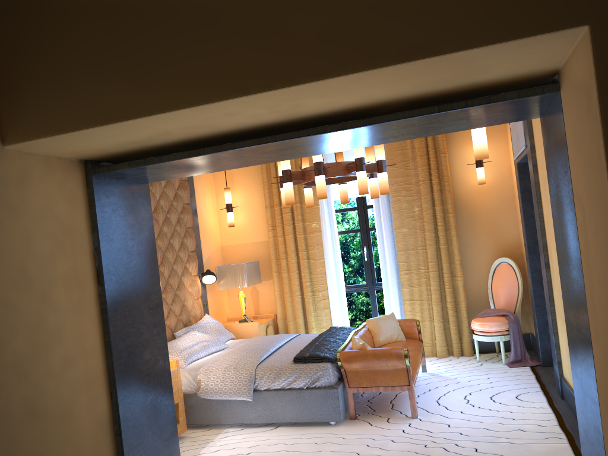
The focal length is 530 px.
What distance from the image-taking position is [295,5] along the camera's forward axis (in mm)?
2058

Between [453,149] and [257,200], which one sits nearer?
[453,149]

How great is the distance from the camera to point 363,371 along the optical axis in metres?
4.55

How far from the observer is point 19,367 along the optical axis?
2.40m

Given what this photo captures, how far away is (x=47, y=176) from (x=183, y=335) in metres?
3.30

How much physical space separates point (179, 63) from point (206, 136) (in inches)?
23.4

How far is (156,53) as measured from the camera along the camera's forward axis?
2233 mm

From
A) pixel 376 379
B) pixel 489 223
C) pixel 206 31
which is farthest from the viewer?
pixel 489 223

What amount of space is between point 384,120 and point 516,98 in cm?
59

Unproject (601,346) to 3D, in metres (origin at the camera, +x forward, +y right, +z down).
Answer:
(2.13, 1.21, 0.43)

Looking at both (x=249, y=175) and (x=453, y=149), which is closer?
(x=453, y=149)

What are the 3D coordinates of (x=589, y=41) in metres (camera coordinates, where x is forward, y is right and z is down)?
(1.79, 0.97, -0.67)

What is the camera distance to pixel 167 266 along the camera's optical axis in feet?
19.0

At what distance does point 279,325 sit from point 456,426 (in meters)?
3.22

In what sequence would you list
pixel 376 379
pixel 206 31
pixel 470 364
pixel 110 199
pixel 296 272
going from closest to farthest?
pixel 206 31 < pixel 110 199 < pixel 376 379 < pixel 470 364 < pixel 296 272

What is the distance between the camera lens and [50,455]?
8.26ft

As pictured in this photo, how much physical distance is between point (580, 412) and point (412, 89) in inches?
74.0

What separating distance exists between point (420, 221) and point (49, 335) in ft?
15.7

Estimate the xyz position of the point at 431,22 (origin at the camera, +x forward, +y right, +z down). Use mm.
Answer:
(1918, 464, -788)

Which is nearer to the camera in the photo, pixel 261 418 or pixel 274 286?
pixel 261 418

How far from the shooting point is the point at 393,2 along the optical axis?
195cm

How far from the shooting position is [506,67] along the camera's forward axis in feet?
7.07

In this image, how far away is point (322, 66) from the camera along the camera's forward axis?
203 cm
